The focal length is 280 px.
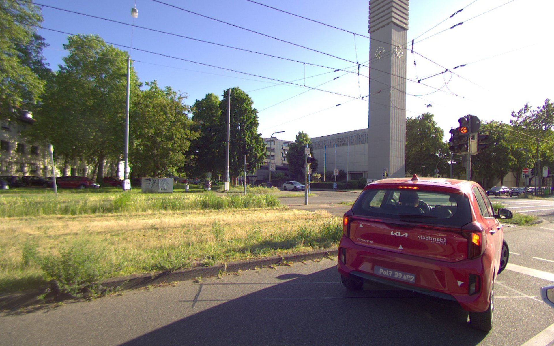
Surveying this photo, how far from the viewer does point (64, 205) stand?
9.74 m

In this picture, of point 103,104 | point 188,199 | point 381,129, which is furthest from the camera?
point 381,129

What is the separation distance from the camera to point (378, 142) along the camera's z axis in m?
54.8

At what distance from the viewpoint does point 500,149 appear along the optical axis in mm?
56418

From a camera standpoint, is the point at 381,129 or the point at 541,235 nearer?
the point at 541,235

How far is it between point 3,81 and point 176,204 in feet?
82.2

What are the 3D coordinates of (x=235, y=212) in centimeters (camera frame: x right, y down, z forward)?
(-150, 126, 985)

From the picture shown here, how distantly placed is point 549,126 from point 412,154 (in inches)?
1143

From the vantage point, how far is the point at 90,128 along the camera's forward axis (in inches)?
1623

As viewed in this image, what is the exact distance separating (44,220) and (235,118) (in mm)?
38903

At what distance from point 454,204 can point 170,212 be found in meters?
9.56

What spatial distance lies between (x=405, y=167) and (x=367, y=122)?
17.7 m

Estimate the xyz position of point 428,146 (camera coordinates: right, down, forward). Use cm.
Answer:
(3275, -613, 6231)

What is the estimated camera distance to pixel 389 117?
5344 cm

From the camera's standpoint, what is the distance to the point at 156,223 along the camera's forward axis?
7765 millimetres

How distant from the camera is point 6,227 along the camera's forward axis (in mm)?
6664

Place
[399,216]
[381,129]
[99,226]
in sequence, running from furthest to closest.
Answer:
[381,129] > [99,226] > [399,216]

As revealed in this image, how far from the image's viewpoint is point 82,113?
33222 millimetres

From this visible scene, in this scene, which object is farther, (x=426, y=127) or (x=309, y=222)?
(x=426, y=127)

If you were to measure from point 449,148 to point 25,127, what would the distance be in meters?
62.8

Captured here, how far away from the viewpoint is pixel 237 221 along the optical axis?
8.46 metres

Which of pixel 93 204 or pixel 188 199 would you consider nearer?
pixel 93 204

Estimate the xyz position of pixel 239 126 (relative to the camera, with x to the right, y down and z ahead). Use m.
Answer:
(-6.87, -7.97, 48.65)
